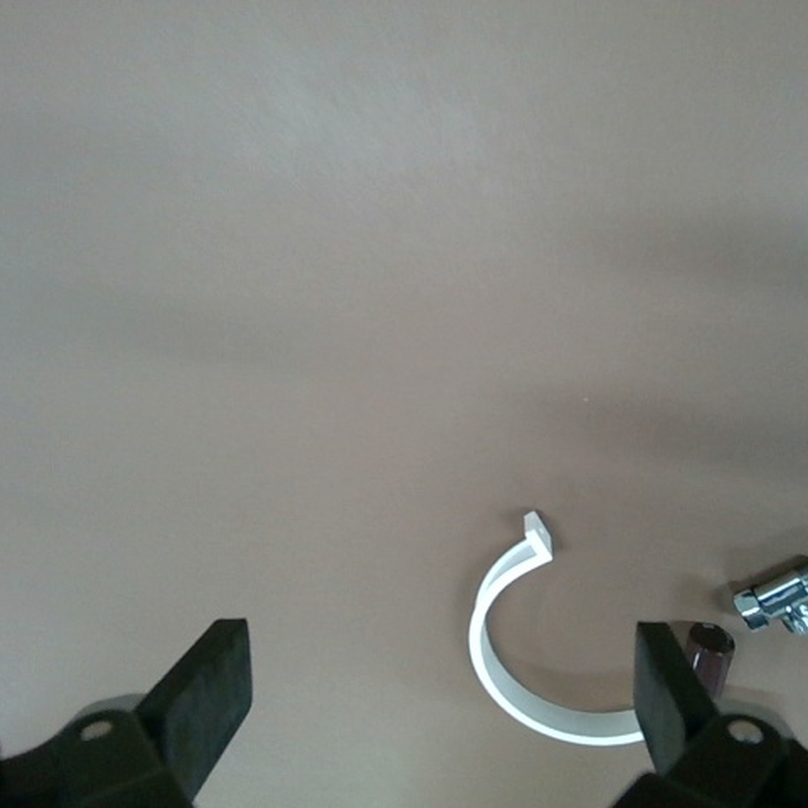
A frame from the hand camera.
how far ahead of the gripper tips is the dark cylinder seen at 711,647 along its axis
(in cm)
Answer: 24.7 cm forward.
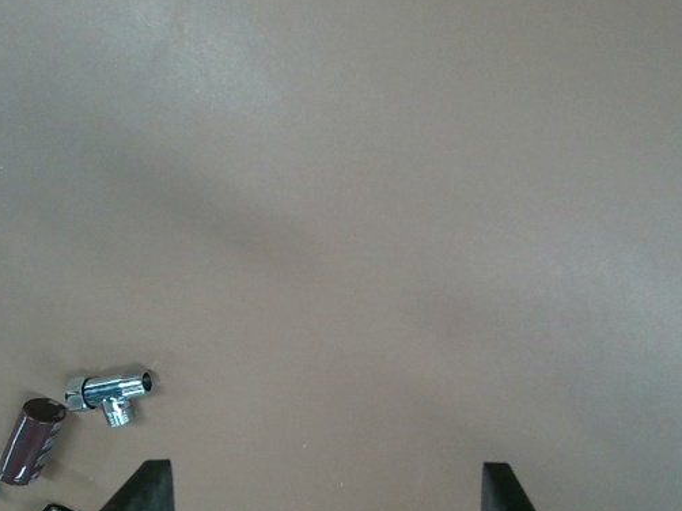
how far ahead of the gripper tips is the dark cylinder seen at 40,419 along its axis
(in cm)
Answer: 21.7 cm forward.
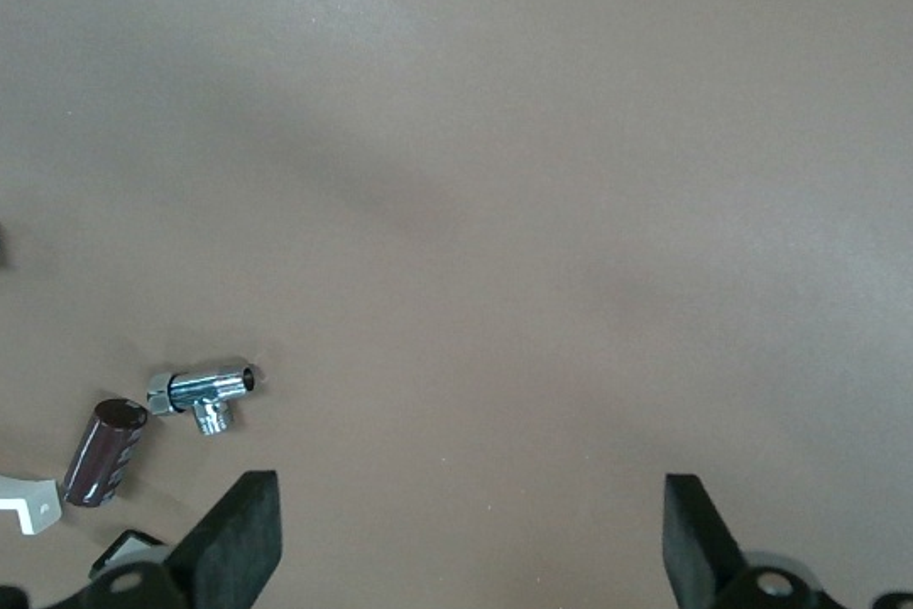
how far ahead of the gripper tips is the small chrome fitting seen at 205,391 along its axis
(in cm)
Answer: 21.6 cm forward.
